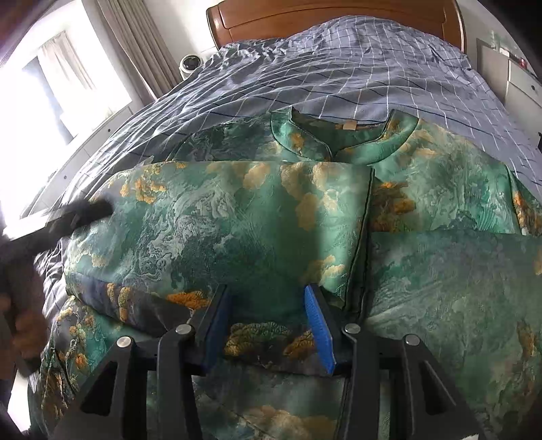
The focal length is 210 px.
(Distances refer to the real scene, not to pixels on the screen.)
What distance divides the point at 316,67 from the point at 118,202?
0.63m

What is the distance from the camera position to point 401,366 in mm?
51

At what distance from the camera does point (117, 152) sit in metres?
0.45

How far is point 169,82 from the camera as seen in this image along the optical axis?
1499mm

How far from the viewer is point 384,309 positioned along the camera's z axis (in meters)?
0.09

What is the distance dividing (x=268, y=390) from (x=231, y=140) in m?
0.22

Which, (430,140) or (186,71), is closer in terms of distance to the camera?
(430,140)

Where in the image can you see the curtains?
(142, 44)

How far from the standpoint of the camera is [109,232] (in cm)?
16.1

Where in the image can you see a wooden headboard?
(331, 14)

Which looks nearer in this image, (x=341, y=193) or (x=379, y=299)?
(x=379, y=299)

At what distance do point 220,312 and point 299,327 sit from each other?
4.3 cm

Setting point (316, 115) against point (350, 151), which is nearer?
point (350, 151)

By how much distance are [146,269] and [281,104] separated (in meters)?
0.31

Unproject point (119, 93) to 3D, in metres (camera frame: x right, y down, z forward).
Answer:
(-1.515, -1.435, 1.348)

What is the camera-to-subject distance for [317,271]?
108 mm

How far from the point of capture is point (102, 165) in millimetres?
432

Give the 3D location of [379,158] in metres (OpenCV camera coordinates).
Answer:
(0.095, -0.064, 0.150)

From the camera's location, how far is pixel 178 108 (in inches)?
19.55
